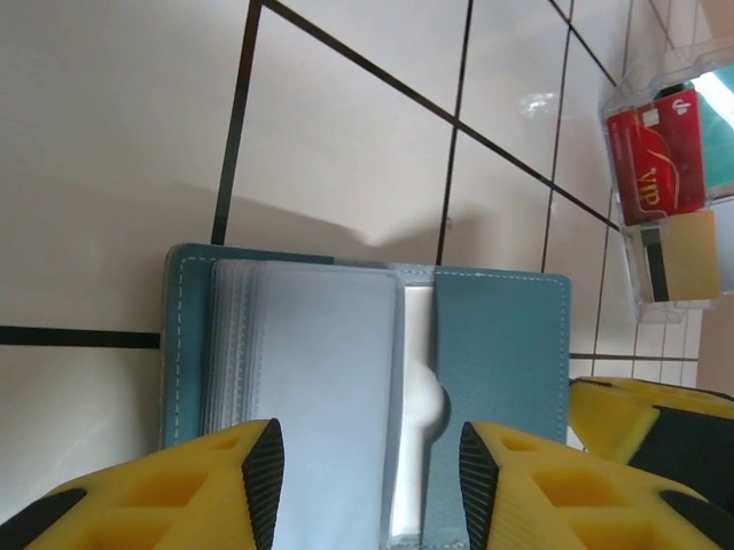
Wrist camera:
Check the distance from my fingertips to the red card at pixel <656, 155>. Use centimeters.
32.7 cm.
